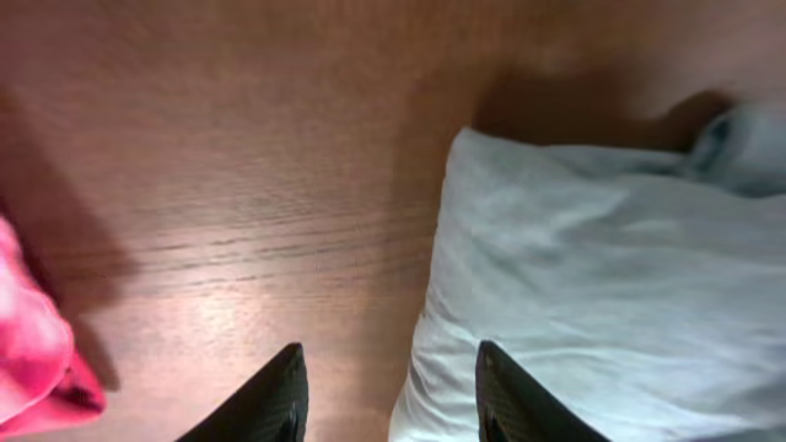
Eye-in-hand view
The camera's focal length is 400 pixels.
How far does the hand have to reach forward to get level with the pale blue garment at (609, 259) (cm)? No need to be exact. Format: JSON Answer: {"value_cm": 4}
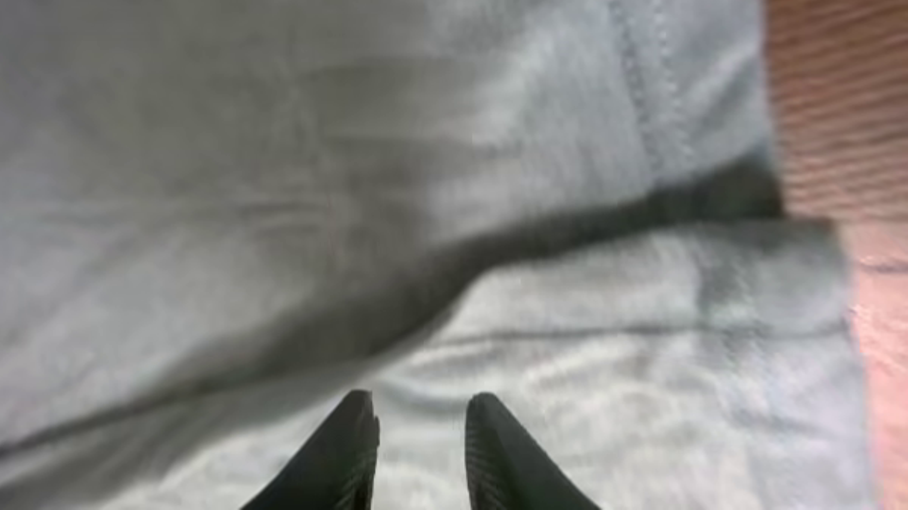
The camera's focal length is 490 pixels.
How far does the hand have to reach forward to get level with the cloth at (321, 179) (cm)? No need to be exact. Format: JSON Answer: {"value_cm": 4}
